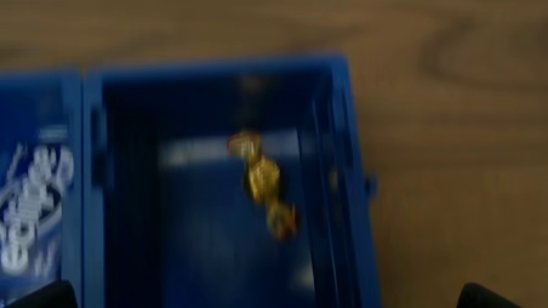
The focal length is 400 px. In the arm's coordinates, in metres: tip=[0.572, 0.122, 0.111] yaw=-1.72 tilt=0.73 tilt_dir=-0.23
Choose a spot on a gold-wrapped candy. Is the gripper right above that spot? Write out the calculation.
Gold-wrapped candy: pixel (263, 187)
Where the gripper would land: (255, 268)
Offset right in the image: about 0.003 m
Offset up in the image: about 0.043 m
Image right, in the arm's axes = (cos(yaw), sin(yaw)) = (cos(-1.72), sin(-1.72)) = (-0.149, -0.989)
Image up, in the arm's axes = (-sin(yaw), cos(yaw)) = (0.989, -0.149)
Move = offset right * image right + offset up * image up = 0.003 * (-0.149, -0.989) + 0.043 * (0.989, -0.149) = (0.042, -0.009) m
New position = tip + move = (0.572, 0.122) + (0.042, -0.009) = (0.614, 0.113) m
Length of the move = sqrt(0.042^2 + (-0.009)^2) = 0.043 m
Lined up (within 0.02 m)? 0.043 >= 0.02, so no
